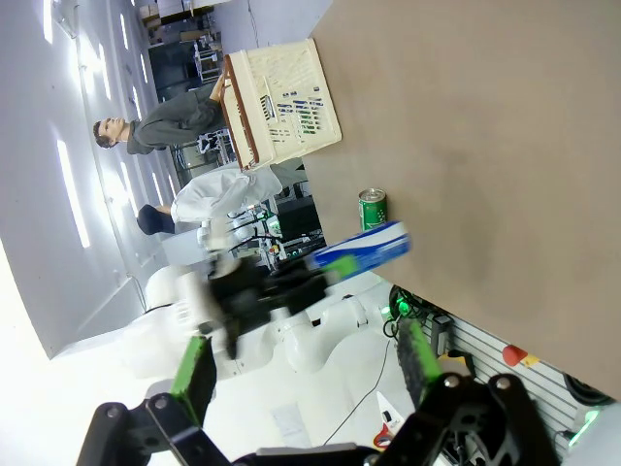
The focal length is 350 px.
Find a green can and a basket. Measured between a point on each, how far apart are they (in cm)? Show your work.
Green can: pixel (372, 199), depth ≈ 65.4 cm
Basket: pixel (275, 97), depth ≈ 70.7 cm
Offset across the image ≈ 30.1 cm
Depth offset = 70.7 - 65.4 = 5.3 cm
Distance = sqrt(offset across the image^2 + depth offset^2) = sqrt(30.1^2 + 5.3^2) = 30.6 cm
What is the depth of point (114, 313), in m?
3.134
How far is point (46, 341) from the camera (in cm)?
190.0
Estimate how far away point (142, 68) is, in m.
5.647
